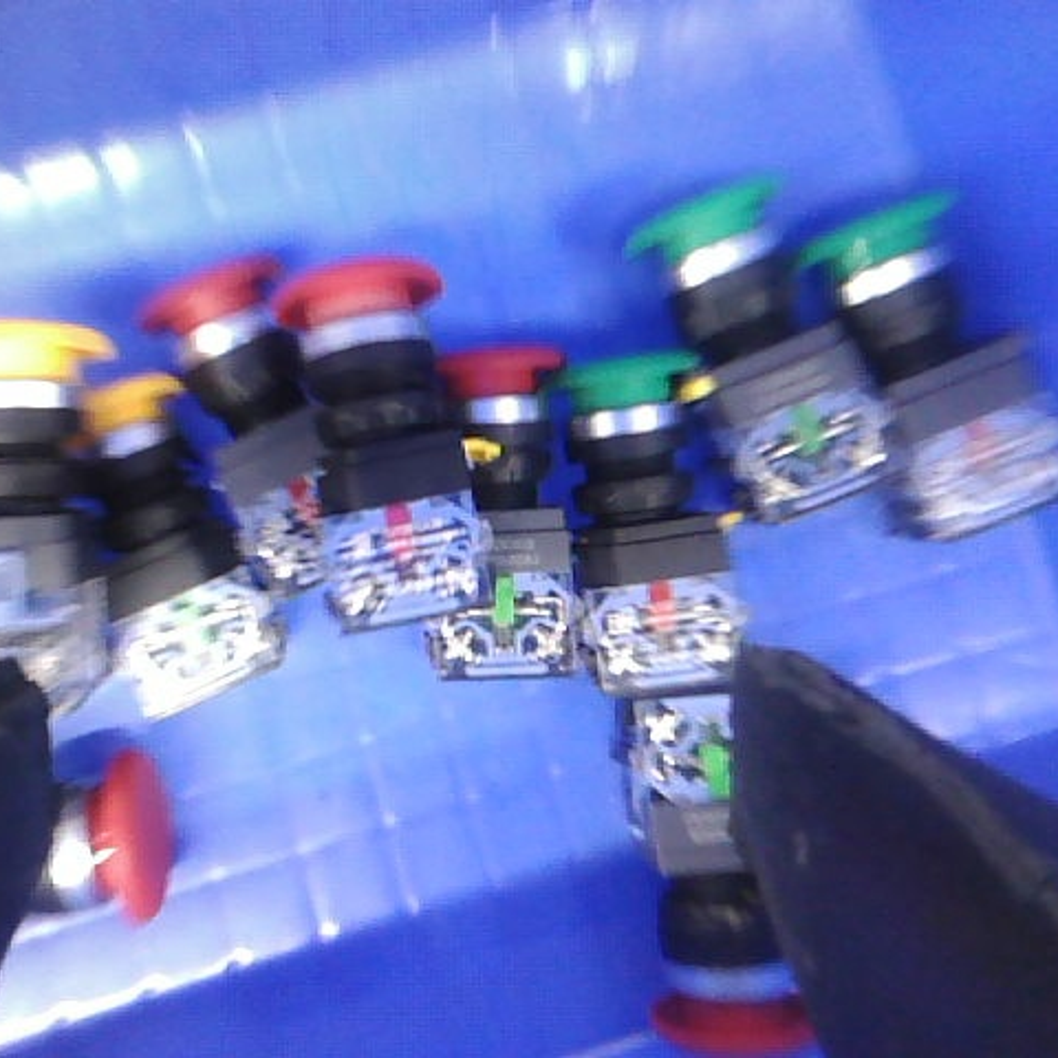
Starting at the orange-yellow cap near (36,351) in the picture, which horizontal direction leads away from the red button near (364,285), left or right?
left
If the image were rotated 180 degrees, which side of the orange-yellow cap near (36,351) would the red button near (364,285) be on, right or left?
left
